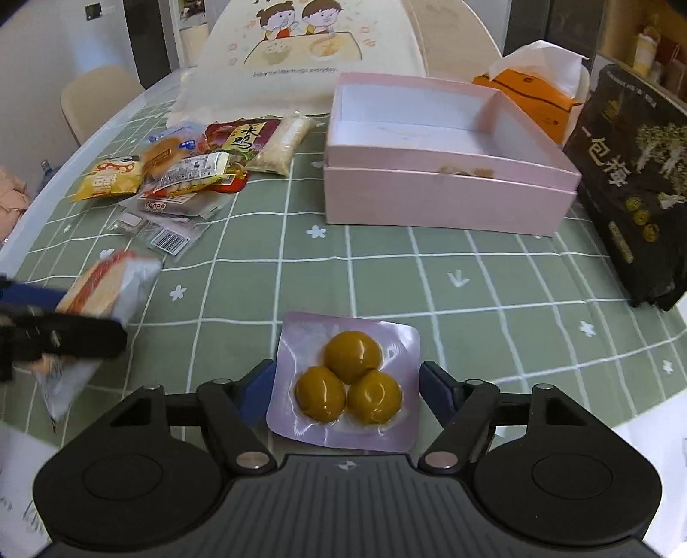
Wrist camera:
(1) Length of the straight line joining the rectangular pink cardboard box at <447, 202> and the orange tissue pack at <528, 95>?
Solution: about 0.263 m
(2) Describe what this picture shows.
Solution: A black gripper is at a table with a green checked cloth, where there are snack packets, an open pink box, an orange tissue pack and a black bag.
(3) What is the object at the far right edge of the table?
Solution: It is a black bag with pale Chinese characters printed on it.
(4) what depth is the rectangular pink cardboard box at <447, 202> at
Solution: about 0.218 m
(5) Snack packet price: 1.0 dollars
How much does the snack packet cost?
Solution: The snack packet costs 1.0 dollars.
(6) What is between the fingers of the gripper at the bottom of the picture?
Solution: A clear and pale purple packet with three round olive-green items is between the gripper's fingers.
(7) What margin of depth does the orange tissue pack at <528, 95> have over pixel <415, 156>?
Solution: about 0.116 m
